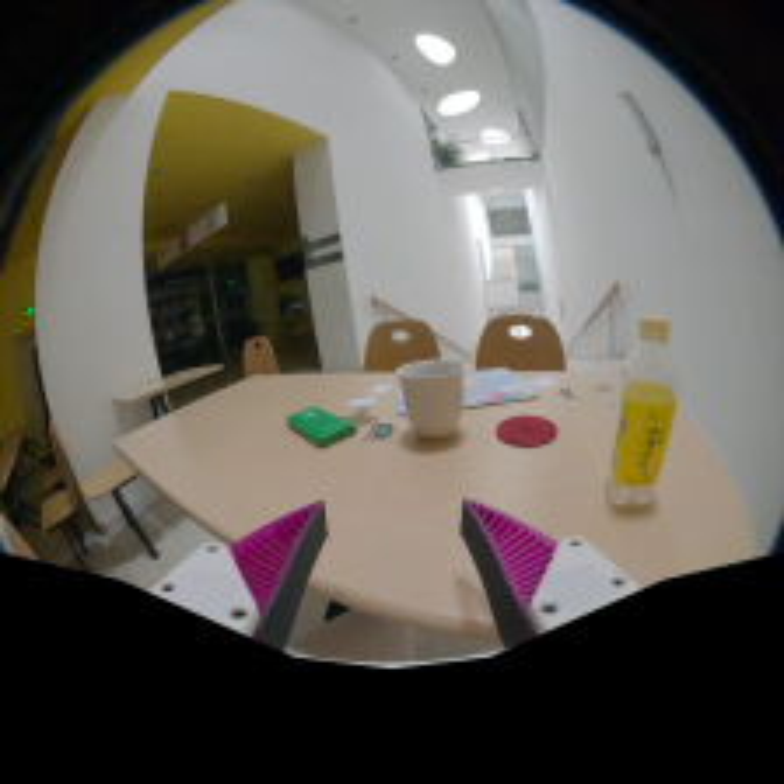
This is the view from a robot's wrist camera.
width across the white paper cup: 0.066 metres
